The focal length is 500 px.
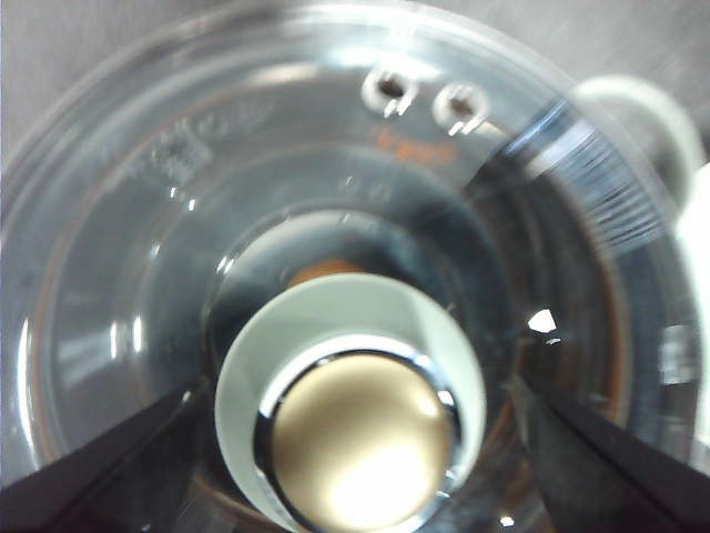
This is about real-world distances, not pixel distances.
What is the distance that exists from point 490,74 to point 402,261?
12.2cm

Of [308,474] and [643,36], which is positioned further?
[643,36]

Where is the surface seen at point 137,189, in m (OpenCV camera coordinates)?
(-0.085, -0.028, 0.186)

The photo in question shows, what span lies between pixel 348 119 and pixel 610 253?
0.112 meters

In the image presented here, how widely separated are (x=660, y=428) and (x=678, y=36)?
269 mm

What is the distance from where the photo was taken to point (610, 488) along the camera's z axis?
0.084m

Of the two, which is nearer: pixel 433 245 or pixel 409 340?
pixel 409 340

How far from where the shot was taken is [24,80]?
0.942ft

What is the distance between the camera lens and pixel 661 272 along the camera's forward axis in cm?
17.6

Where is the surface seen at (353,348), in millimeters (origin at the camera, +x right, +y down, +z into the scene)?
(-3, 18, 109)

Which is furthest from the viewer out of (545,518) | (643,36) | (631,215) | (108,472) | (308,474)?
(643,36)

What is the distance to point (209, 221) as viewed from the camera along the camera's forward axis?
0.236m

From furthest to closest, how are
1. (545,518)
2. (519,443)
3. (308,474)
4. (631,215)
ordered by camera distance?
(519,443), (545,518), (631,215), (308,474)

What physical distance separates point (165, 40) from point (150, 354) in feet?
0.483

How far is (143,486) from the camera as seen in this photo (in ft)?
0.301

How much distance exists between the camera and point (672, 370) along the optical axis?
6.99 inches

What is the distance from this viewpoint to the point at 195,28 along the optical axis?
0.155m

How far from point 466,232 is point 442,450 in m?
0.164

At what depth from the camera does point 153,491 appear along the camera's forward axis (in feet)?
0.312

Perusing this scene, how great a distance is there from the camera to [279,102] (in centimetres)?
18.6

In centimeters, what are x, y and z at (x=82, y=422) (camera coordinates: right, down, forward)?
(-10.7, 5.9, 19.0)

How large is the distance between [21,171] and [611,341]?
0.689 ft

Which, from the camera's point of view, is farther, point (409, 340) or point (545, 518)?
point (545, 518)
